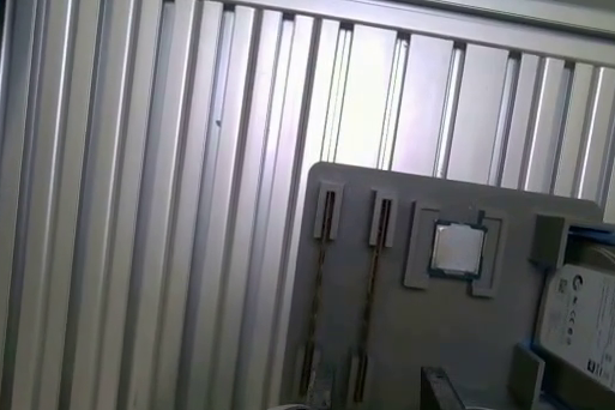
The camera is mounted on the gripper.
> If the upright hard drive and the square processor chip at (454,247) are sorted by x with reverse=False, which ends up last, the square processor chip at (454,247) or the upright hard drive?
The upright hard drive
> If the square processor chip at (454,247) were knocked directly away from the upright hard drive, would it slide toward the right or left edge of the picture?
Left
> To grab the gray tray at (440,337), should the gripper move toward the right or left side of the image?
Right
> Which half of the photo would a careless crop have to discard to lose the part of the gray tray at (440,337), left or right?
Right
